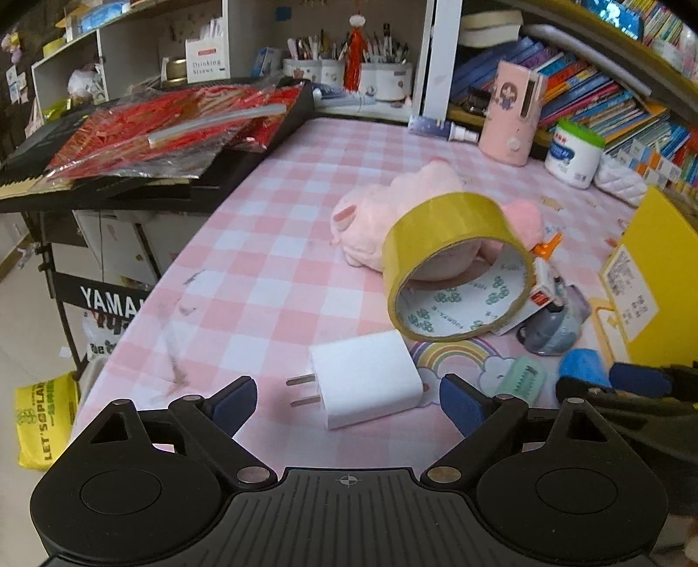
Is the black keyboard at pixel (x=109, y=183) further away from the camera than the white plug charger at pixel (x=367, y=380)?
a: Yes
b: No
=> a: Yes
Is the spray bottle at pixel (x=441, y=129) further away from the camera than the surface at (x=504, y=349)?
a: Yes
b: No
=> a: Yes
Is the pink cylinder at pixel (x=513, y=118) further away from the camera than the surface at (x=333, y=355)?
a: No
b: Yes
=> b: Yes
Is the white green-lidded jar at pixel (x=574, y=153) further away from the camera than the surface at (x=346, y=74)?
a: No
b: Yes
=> a: No
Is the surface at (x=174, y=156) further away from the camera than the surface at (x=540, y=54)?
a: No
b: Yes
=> a: No
